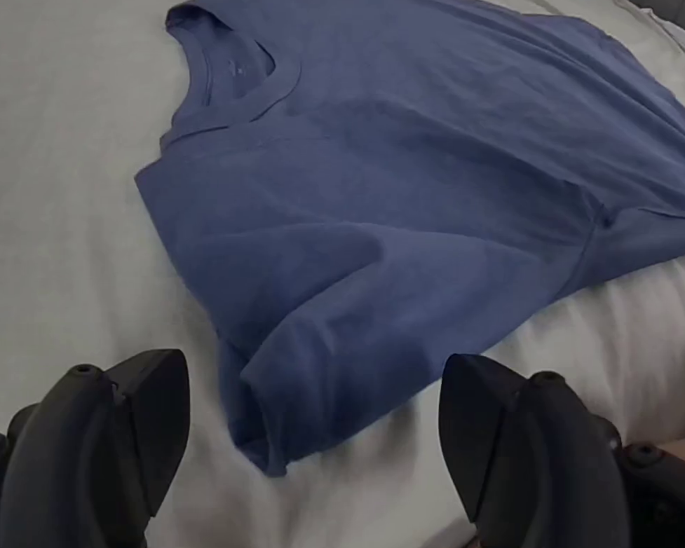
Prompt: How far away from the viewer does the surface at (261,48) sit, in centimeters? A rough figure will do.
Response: It's about 25 cm away.

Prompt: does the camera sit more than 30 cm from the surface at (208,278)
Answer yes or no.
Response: No.

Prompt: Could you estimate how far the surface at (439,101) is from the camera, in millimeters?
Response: I'd estimate 254 mm.

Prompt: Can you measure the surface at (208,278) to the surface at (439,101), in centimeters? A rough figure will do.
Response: About 20 cm apart.

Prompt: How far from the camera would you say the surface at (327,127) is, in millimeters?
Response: About 212 mm.

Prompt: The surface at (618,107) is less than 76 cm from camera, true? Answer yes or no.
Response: Yes.

